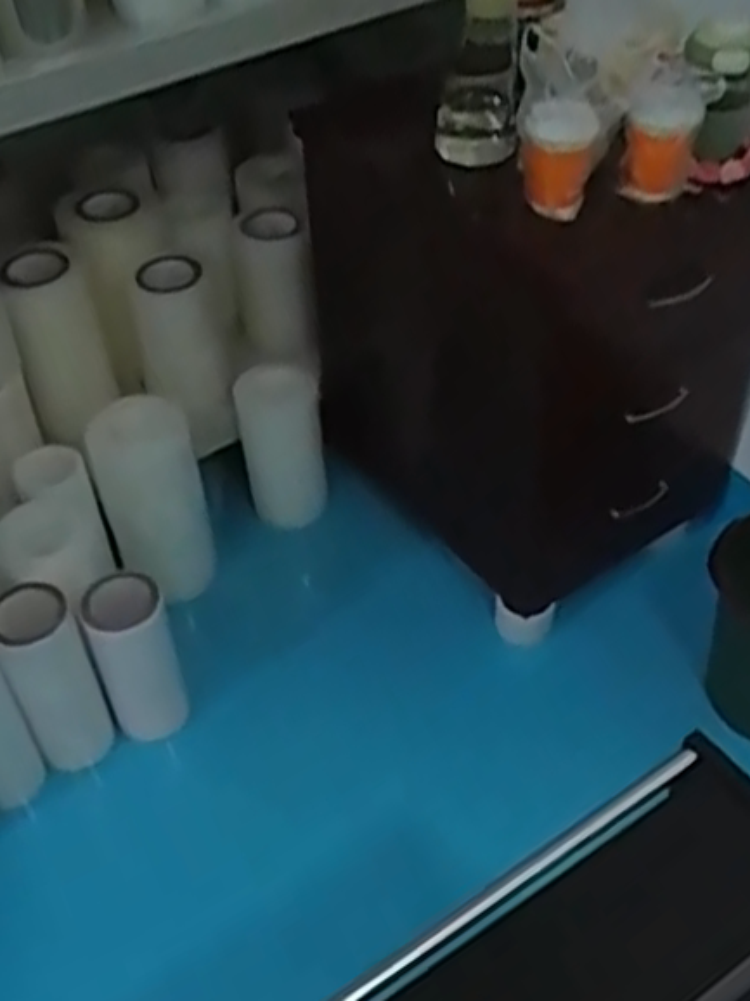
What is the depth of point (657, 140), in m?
1.210
